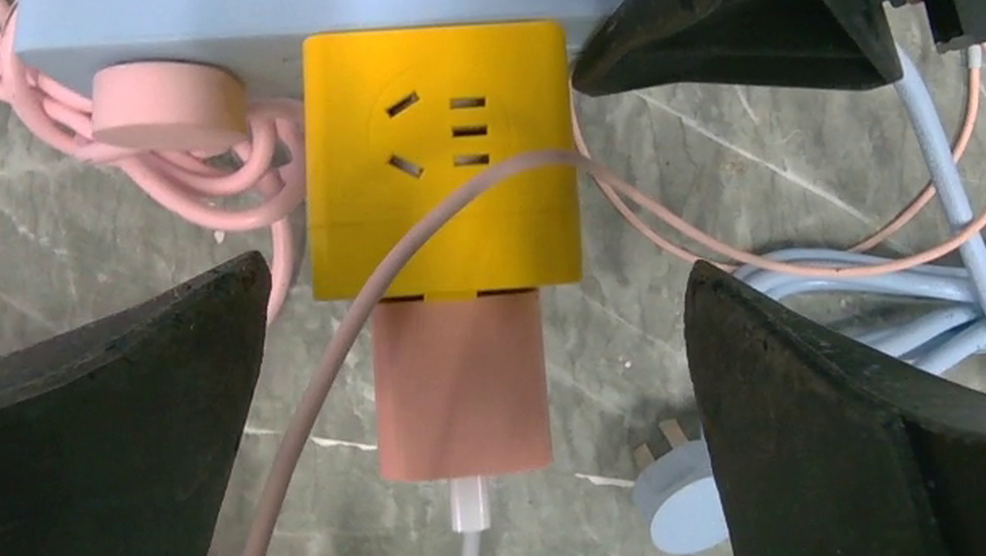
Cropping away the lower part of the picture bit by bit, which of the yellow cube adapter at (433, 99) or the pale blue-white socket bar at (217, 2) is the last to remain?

The pale blue-white socket bar

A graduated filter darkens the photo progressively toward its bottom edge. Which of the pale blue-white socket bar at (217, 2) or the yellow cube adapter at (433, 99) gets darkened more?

The yellow cube adapter

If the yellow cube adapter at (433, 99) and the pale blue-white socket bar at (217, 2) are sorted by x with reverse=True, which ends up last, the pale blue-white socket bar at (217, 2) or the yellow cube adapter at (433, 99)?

The pale blue-white socket bar

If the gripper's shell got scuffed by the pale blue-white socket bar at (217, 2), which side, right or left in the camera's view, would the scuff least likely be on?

Right

